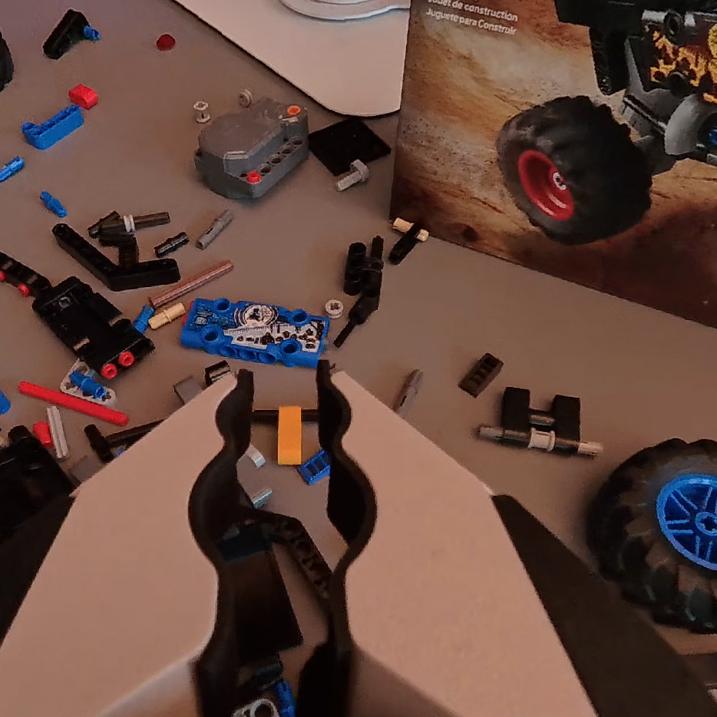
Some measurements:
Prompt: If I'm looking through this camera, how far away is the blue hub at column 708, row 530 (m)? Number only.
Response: 0.188

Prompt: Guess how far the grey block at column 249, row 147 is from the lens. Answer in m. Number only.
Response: 0.287

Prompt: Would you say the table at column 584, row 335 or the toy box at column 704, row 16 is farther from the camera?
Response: table

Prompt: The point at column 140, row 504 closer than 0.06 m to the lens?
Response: Nope

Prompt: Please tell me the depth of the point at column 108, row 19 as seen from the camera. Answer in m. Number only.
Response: 0.400

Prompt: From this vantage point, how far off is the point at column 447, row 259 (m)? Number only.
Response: 0.282

